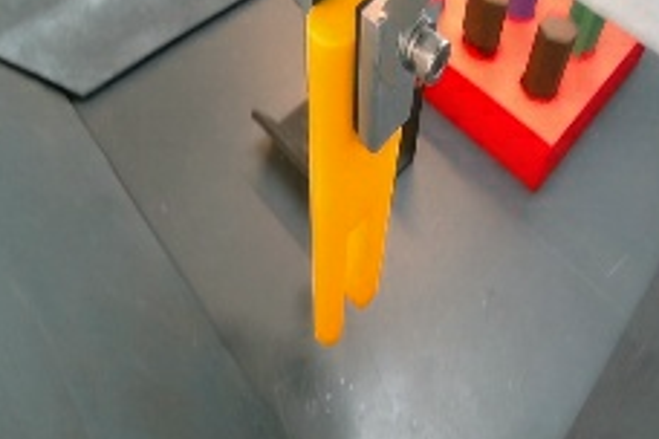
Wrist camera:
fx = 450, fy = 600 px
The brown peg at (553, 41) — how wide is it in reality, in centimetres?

Roughly 2.6 cm.

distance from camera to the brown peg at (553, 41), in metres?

Roughly 0.382 m.

